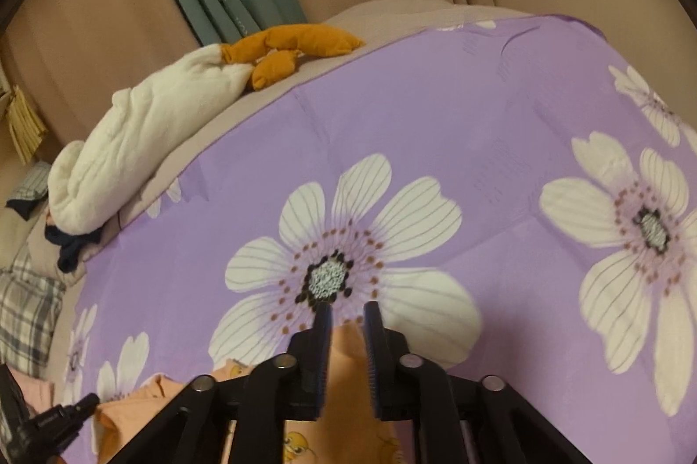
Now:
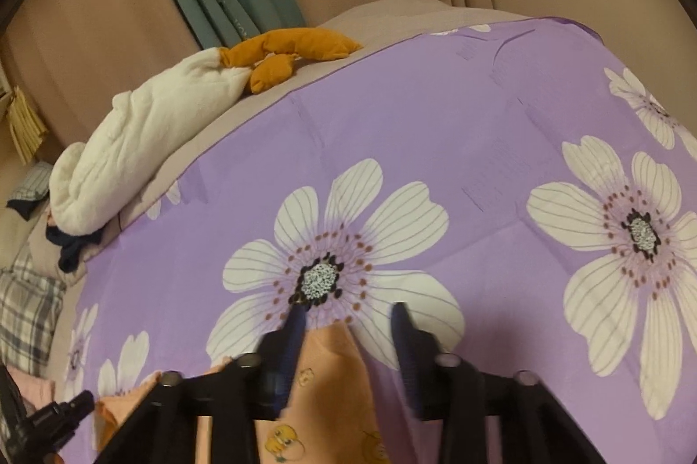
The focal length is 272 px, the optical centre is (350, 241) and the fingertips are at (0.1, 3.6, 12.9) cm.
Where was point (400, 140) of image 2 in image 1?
[407, 136]
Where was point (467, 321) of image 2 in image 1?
[484, 318]
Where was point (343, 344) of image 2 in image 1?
[355, 345]
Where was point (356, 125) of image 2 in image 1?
[361, 120]
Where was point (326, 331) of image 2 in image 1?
[337, 332]
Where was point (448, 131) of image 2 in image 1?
[456, 126]
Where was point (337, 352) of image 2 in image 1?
[349, 354]
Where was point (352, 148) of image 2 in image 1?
[355, 144]
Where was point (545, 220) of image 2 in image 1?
[558, 216]
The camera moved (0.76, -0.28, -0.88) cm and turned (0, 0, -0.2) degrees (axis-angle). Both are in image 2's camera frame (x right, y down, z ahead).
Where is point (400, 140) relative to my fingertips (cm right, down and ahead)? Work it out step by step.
In image 1: (407, 136)
Lens distortion: small
Corrected for the turn = (407, 136) rotated by (0, 0, 0.2) degrees = (407, 136)
Disparity in x = 407 − 400 = 7 px, too small to triangulate
Estimated depth ≈ 28.5 cm
Right of the camera ≈ 5.6 cm
Down from the camera ≈ -11.3 cm
Offset = (right, down, depth) − fingertips = (5.6, -11.3, 28.5) − (0.1, 3.6, 12.9) = (5.5, -14.9, 15.6) cm
Would the fingertips close on that exact spot? no
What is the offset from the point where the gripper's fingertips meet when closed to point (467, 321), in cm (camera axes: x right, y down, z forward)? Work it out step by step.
In image 1: (484, 318)
Lens distortion: too large to triangulate
Estimated depth ≈ 15.9 cm
Right of the camera ≈ 7.6 cm
Down from the camera ≈ 5.1 cm
Offset = (right, down, depth) − fingertips = (7.6, 5.1, 15.9) − (0.1, 3.6, 12.9) = (7.5, 1.5, 3.0) cm
Would the fingertips close on that exact spot? no
